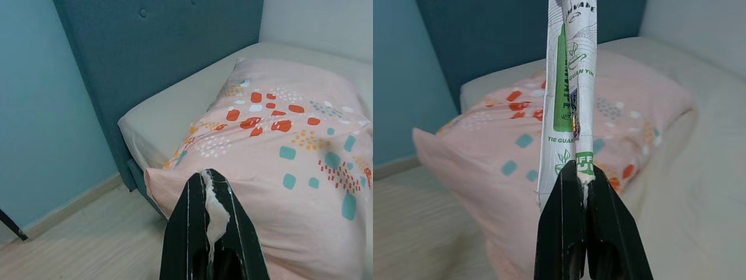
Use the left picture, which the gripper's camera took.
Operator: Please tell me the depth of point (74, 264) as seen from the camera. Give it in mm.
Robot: 869 millimeters
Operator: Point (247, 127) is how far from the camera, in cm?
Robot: 44.1 centimeters
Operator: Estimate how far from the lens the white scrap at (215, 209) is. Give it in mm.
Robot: 76 millimeters
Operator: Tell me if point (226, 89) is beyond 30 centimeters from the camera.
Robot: yes
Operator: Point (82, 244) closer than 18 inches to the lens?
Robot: no
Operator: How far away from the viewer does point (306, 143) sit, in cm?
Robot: 39.3 centimeters
